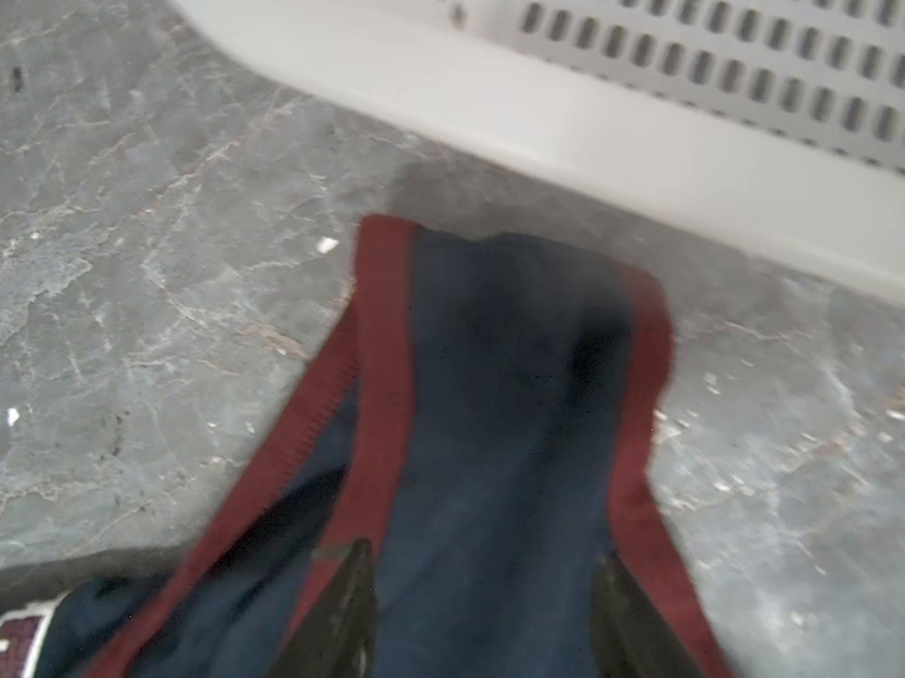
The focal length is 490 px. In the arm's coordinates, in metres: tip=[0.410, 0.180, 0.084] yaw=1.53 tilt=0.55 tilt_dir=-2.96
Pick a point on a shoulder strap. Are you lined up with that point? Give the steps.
Shoulder strap: pixel (496, 385)
Where the gripper would land: (511, 468)
Gap right in the picture: about -0.005 m
Gap up in the picture: about 0.025 m
Picture right, in the arm's axes = (cos(yaw), sin(yaw)) = (cos(1.53), sin(1.53)) = (0.041, 0.999)
Picture up, in the arm's axes = (-sin(yaw), cos(yaw)) = (-0.999, 0.041)
Move = gap right * picture right + gap up * picture up = -0.005 * (0.041, 0.999) + 0.025 * (-0.999, 0.041) = (-0.025, -0.004) m
Target = tip + move = (0.410, 0.180) + (-0.025, -0.004) = (0.385, 0.176) m
Length of the move = sqrt((-0.025)^2 + (-0.004)^2) = 0.025 m
Lined up (within 0.02 m)? 0.025 >= 0.02, so no
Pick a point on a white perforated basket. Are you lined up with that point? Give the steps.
White perforated basket: pixel (800, 80)
Where the gripper would land: (511, 468)
Gap right in the picture: about 0.094 m
Gap up in the picture: about 0.117 m
Picture right, in the arm's axes = (cos(yaw), sin(yaw)) = (cos(1.53), sin(1.53)) = (0.041, 0.999)
Picture up, in the arm's axes = (-sin(yaw), cos(yaw)) = (-0.999, 0.041)
Move = gap right * picture right + gap up * picture up = 0.094 * (0.041, 0.999) + 0.117 * (-0.999, 0.041) = (-0.113, 0.099) m
Target = tip + move = (0.410, 0.180) + (-0.113, 0.099) = (0.297, 0.279) m
Length of the move = sqrt((-0.113)^2 + 0.099^2) = 0.150 m
Lined up (within 0.02 m)? 0.150 >= 0.02, so no
